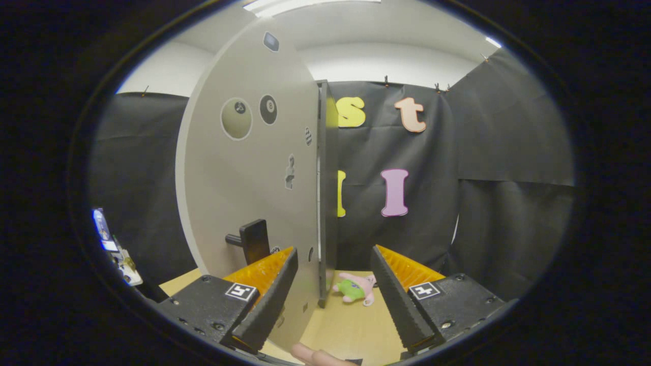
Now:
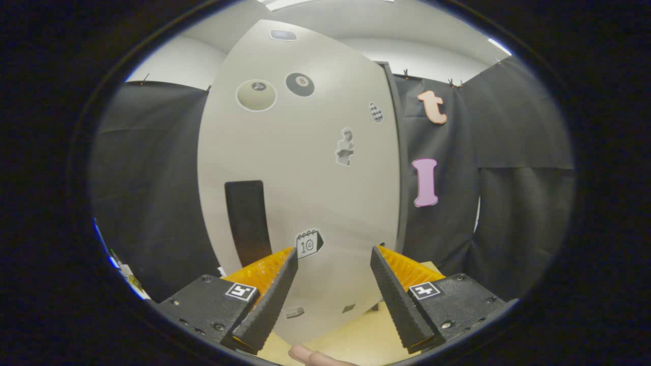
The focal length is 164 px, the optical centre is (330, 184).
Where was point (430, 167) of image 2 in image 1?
[400, 177]
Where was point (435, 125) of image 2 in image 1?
[412, 134]
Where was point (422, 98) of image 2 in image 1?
[399, 106]
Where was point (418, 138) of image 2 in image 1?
[392, 147]
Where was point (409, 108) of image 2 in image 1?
[384, 117]
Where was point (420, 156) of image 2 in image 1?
[390, 166]
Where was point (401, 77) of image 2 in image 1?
[381, 84]
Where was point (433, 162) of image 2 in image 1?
[404, 173]
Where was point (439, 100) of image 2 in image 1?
[419, 107]
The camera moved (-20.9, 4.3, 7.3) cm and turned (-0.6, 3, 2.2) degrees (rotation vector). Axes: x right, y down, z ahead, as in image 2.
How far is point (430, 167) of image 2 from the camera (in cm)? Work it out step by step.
Same point in image 1: (400, 177)
Lens distortion: too large to triangulate
Depth ≈ 77.5 cm
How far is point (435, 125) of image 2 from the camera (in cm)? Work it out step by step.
Same point in image 1: (412, 134)
Lens distortion: too large to triangulate
Depth ≈ 74.5 cm
